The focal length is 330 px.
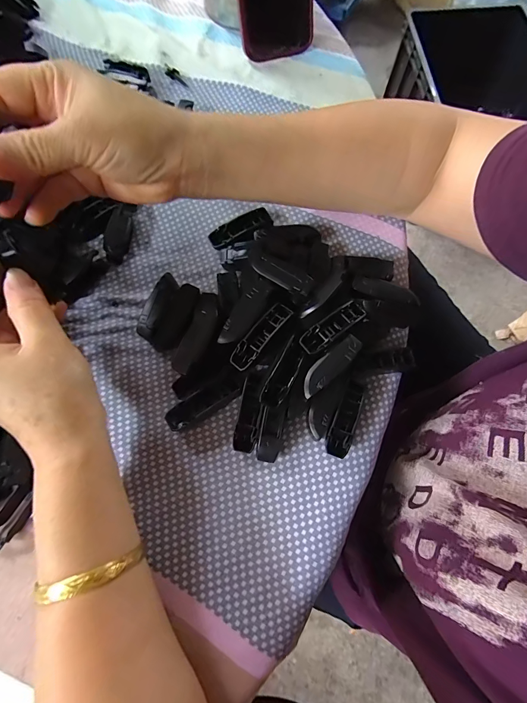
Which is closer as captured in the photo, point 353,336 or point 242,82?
point 353,336

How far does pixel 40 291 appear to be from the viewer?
0.197 metres

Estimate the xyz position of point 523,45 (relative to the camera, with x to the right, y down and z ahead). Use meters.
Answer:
(0.839, -0.987, 1.078)

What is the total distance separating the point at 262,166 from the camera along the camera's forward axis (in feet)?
0.704

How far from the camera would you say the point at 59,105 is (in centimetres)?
17.7

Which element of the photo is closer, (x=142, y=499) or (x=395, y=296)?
(x=142, y=499)

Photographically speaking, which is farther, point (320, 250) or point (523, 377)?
point (320, 250)

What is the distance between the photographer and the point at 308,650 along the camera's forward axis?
874mm

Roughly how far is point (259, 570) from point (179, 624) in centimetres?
5.7

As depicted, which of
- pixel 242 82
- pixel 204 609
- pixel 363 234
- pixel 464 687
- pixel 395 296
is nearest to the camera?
pixel 464 687

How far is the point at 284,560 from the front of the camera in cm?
22.1

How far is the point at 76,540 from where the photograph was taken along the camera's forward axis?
16.7 cm

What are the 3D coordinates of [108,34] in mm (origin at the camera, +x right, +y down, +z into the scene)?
(-170, -348, 366)

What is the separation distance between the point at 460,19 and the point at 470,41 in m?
0.121

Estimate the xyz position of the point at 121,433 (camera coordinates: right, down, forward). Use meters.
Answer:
(-0.103, 0.060, 0.243)

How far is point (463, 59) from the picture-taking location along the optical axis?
110.2cm

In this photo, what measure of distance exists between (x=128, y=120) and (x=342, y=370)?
18.8 cm

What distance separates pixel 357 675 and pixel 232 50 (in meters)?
1.283

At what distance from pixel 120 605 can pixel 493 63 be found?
1631 millimetres

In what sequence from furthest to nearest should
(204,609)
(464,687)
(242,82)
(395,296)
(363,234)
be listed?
1. (242,82)
2. (363,234)
3. (395,296)
4. (204,609)
5. (464,687)

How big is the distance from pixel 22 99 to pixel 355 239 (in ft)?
0.789

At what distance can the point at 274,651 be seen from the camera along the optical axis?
20.8 cm

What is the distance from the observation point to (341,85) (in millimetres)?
350
